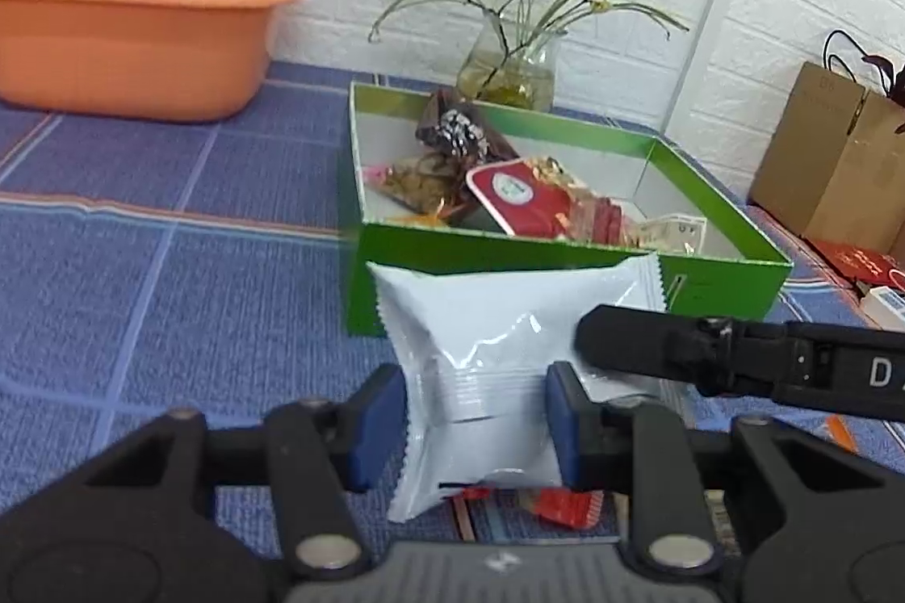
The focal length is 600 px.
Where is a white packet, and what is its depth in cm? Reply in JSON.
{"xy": [478, 340], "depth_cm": 15.3}
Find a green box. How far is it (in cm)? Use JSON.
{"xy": [738, 278], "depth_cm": 36.0}
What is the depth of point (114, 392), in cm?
22.1
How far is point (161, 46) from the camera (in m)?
0.41
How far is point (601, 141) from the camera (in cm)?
52.7
